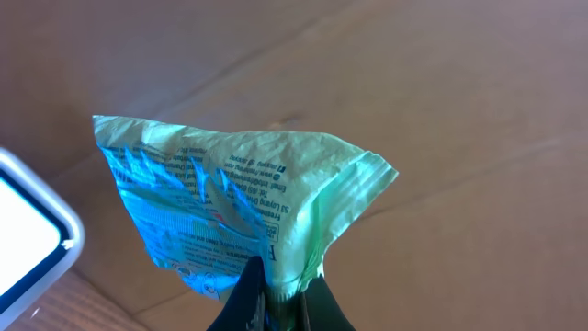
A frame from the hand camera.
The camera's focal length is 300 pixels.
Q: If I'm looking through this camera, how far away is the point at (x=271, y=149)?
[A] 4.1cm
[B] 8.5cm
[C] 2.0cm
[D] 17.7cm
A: B
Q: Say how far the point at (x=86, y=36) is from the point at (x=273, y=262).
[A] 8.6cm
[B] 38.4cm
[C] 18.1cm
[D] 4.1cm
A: C
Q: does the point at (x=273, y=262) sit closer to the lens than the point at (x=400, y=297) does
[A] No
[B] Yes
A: B
